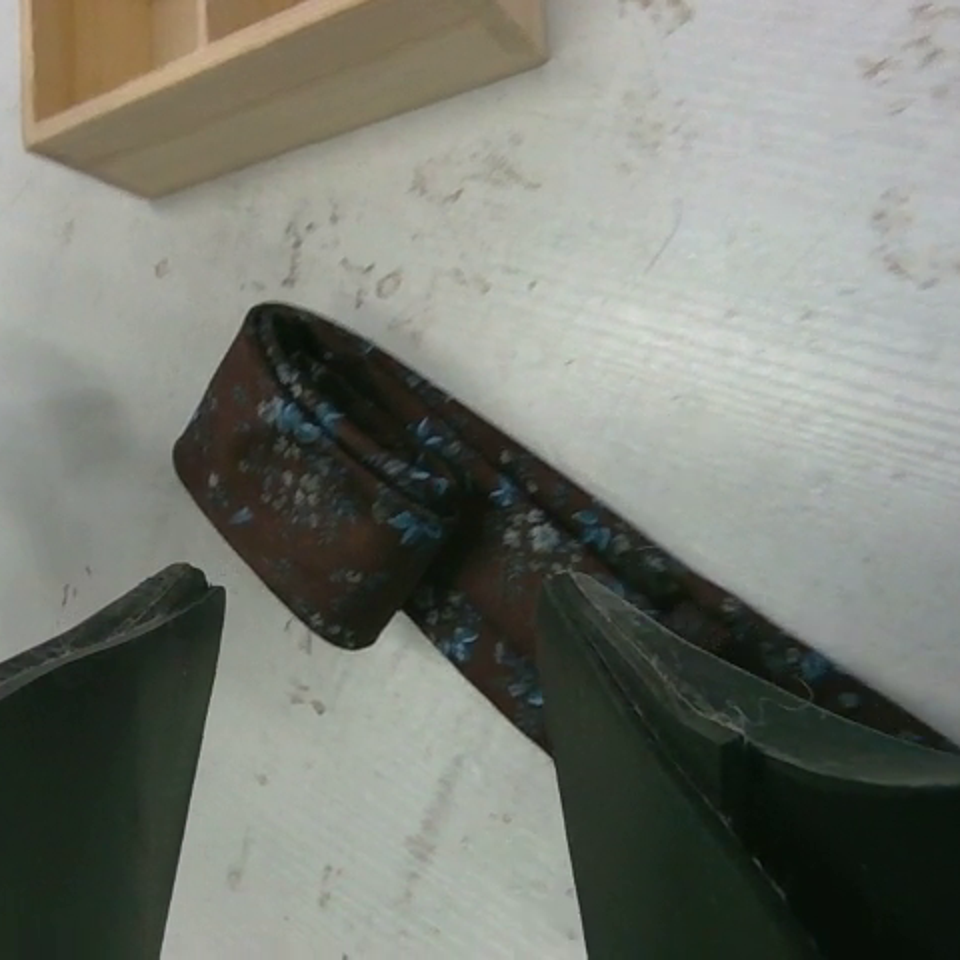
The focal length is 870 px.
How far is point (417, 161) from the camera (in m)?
0.26
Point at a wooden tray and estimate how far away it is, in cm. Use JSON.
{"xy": [177, 89], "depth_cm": 24.8}
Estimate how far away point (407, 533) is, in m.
0.21
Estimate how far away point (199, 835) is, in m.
0.30
